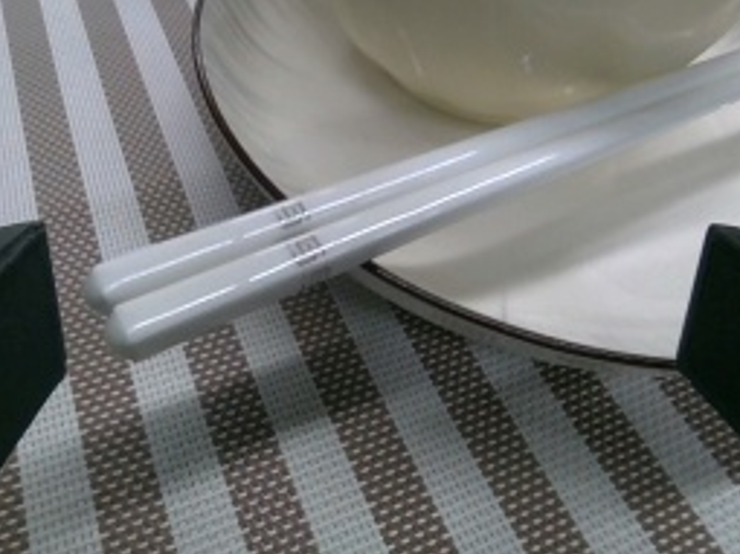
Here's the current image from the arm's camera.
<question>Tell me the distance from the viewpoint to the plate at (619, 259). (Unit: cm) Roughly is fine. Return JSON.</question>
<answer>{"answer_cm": 15}</answer>
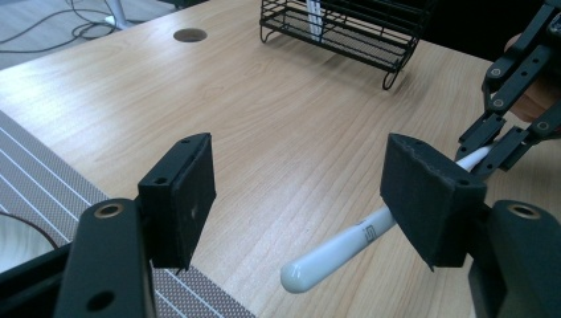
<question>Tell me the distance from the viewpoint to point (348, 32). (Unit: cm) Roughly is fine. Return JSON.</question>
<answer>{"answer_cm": 46}</answer>
